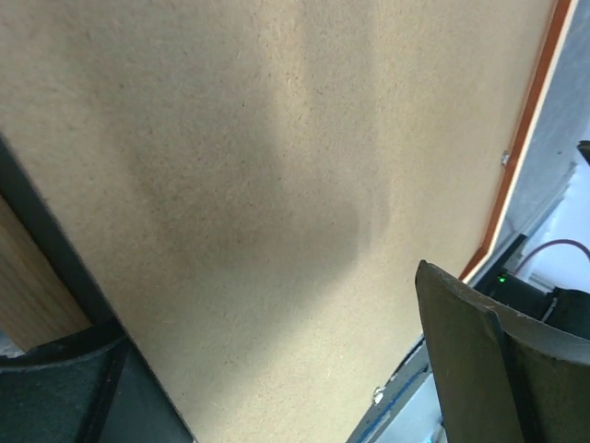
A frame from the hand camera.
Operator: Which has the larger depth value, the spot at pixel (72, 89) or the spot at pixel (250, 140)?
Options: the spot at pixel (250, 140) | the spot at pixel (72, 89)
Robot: the spot at pixel (250, 140)
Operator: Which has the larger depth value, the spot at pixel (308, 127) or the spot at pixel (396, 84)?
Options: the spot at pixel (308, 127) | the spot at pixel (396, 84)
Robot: the spot at pixel (396, 84)
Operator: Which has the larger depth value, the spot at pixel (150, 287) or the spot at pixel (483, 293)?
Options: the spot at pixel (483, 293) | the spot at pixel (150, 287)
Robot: the spot at pixel (483, 293)
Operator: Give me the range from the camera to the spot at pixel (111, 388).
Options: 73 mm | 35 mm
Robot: 73 mm
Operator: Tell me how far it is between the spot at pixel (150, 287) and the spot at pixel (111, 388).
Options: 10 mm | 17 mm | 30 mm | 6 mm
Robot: 30 mm
